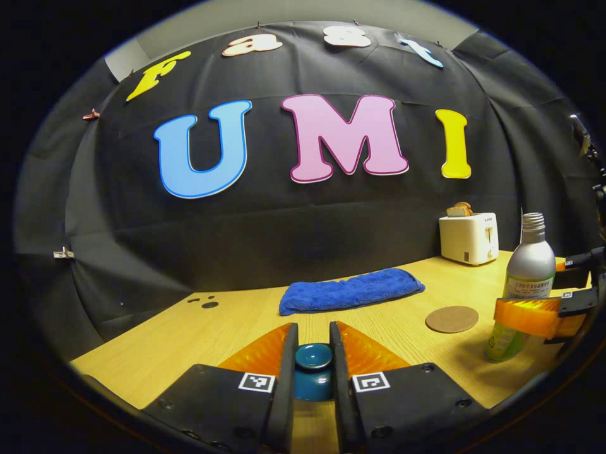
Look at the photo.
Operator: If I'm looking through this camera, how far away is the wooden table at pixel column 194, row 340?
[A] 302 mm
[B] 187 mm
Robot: [A] 302 mm
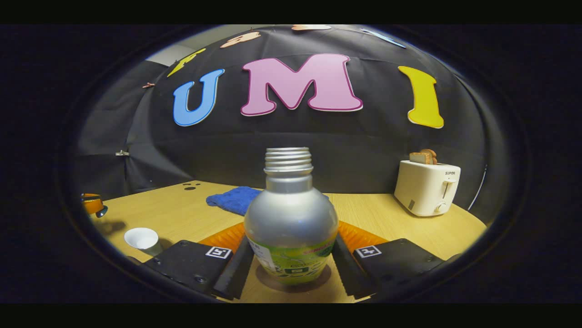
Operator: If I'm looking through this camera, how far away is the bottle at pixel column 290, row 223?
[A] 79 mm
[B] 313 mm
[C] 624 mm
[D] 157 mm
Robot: [A] 79 mm
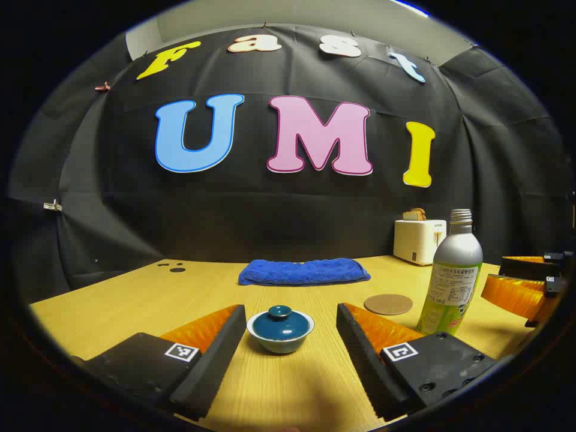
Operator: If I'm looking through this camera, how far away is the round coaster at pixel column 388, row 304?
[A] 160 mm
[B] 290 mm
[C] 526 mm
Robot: [B] 290 mm
